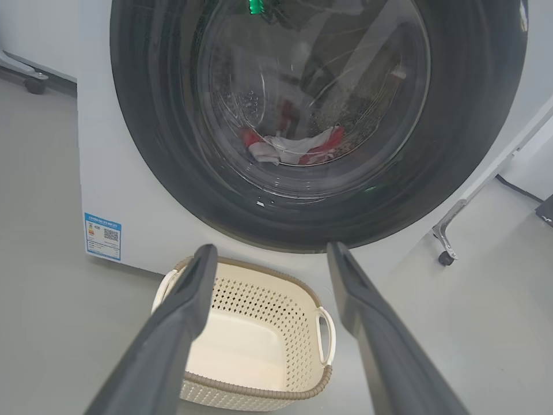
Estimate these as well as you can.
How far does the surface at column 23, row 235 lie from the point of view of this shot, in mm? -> Maybe 527 mm.
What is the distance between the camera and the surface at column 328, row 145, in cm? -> The camera is 49.4 cm from the surface at column 328, row 145.
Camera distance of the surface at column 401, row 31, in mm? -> Roughly 326 mm from the viewpoint.
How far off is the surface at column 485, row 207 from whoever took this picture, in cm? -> That's 194.0 cm.
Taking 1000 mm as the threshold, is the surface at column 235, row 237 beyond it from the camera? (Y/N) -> N.
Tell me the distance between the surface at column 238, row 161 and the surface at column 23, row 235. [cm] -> My estimate is 47.5 cm.
